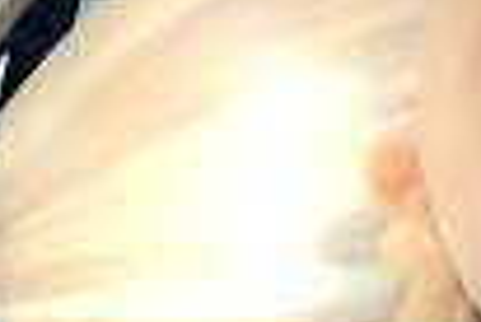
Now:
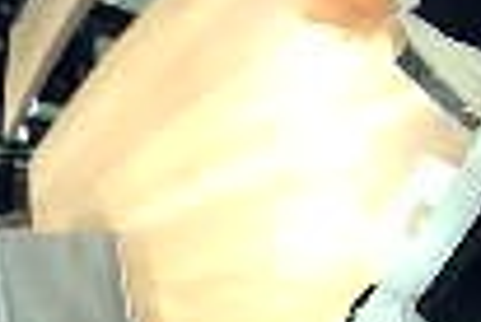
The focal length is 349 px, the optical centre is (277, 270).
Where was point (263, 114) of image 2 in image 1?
[118, 246]
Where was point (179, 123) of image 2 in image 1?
[47, 218]
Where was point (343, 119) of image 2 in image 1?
[203, 294]
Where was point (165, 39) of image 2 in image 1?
[56, 101]
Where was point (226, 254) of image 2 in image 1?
out of view
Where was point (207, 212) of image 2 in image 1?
out of view
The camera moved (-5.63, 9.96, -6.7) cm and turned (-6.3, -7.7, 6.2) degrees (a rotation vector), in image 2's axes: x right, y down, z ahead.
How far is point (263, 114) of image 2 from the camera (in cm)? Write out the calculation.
Match in image 1: (118, 246)
Lens distortion: too large to triangulate
Depth ≈ 26.7 cm
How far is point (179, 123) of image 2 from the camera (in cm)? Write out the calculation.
Match in image 1: (47, 218)
Lens distortion: too large to triangulate
Depth ≈ 33.6 cm
